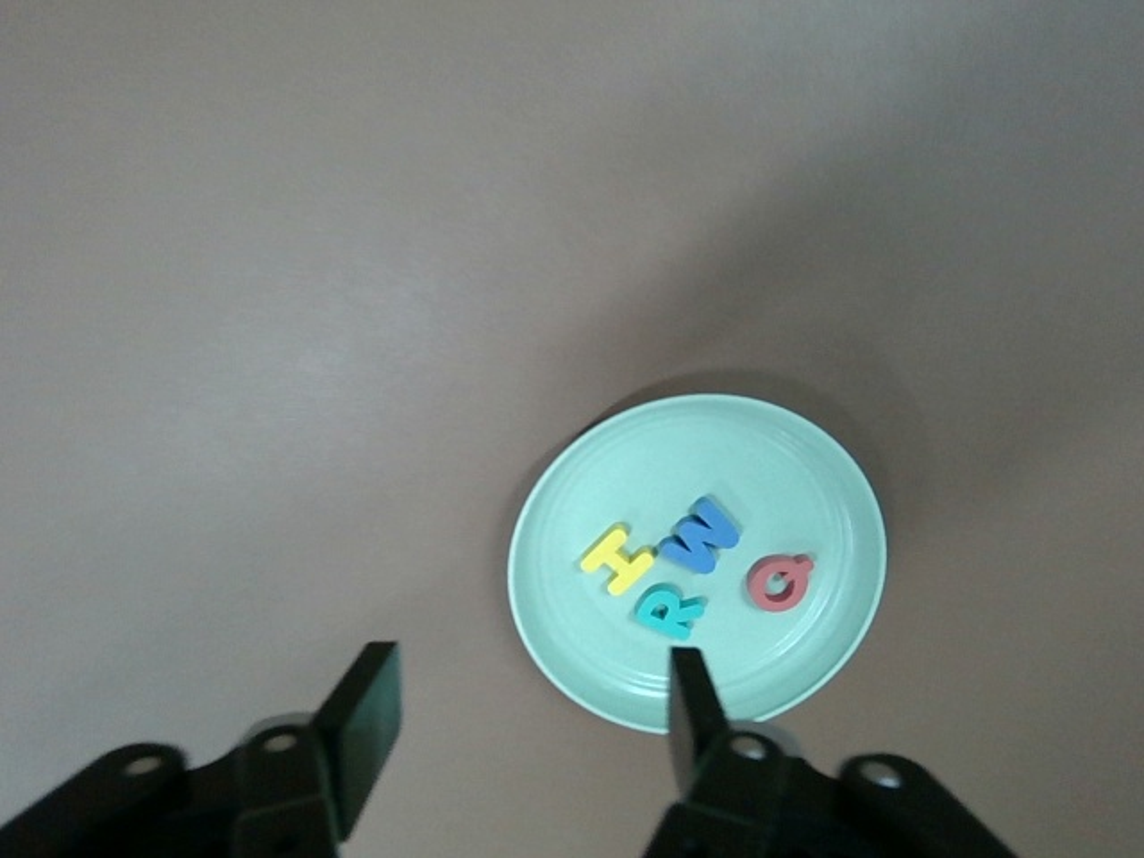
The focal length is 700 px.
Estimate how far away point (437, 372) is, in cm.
36.0
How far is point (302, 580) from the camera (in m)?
0.389
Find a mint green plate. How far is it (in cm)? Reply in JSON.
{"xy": [796, 496], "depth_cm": 37.6}
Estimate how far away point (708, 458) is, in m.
0.372
